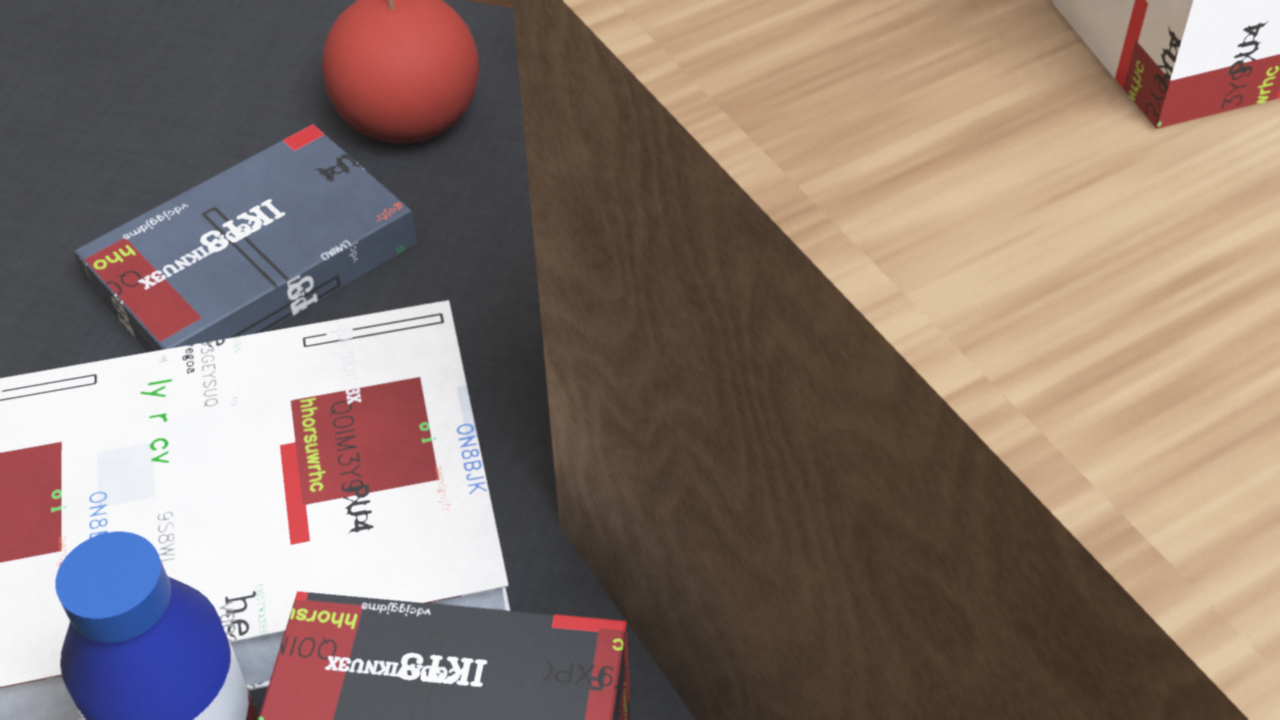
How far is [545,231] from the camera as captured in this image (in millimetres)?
509

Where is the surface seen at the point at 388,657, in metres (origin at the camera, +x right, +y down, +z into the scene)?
(-0.076, 0.090, 0.496)

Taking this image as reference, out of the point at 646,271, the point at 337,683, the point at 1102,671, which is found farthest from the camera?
the point at 337,683

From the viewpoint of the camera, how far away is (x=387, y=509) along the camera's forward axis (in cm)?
60.6

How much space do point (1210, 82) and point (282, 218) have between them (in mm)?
450

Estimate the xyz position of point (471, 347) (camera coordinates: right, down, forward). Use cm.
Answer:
(-7.2, -0.5, 70.3)

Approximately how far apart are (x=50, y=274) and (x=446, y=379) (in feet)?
0.695

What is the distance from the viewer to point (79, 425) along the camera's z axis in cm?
63.4

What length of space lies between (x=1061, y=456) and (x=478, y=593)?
11.98 inches

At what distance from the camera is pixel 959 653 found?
0.375m

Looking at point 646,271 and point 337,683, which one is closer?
point 646,271

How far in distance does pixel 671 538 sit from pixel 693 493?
1.59 inches

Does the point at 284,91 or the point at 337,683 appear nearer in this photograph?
the point at 337,683

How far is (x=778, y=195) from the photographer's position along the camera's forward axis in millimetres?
373

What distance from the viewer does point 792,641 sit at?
467 millimetres

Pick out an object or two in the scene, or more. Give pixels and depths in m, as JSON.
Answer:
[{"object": "bottle", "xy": [143, 638], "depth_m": 0.479}]

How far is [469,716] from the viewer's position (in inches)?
19.01

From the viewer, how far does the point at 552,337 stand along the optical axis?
21.56 inches
